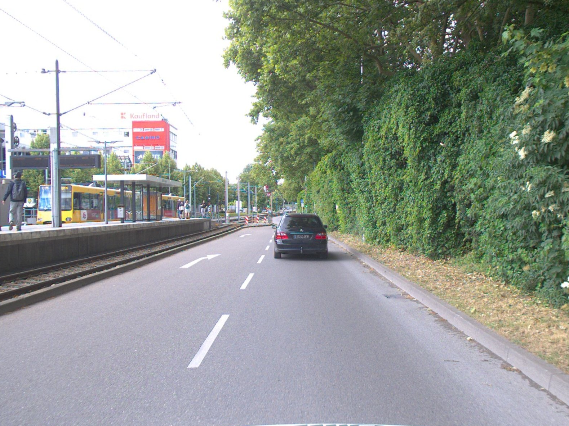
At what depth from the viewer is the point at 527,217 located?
8.30 meters

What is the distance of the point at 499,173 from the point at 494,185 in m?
0.19

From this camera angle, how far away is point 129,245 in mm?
29653

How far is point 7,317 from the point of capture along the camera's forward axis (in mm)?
8521

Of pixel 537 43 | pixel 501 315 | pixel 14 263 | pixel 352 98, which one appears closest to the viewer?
pixel 537 43

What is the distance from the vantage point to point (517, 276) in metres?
9.06

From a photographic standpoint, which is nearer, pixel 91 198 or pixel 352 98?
pixel 352 98

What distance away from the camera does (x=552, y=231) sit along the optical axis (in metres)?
7.79

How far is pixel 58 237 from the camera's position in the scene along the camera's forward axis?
19172 mm

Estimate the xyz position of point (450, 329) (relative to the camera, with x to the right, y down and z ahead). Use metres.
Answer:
(2.24, 1.50, 7.75)

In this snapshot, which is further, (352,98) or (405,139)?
(352,98)

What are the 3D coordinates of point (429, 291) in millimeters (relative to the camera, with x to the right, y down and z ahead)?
(2573, 1334, 10211)

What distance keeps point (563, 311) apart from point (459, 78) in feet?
22.8

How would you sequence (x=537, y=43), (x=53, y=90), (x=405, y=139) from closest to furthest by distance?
1. (x=537, y=43)
2. (x=405, y=139)
3. (x=53, y=90)

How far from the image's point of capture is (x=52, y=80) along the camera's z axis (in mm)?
24625

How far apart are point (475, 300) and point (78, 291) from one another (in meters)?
7.34

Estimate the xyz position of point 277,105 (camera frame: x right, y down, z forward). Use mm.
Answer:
(-420, -6043, 34139)

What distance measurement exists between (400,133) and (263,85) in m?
15.7

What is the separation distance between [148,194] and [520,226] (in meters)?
33.9

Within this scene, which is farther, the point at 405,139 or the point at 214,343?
the point at 405,139

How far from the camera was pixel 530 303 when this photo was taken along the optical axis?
845 cm

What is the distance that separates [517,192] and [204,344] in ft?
16.4

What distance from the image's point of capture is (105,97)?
24.7 metres
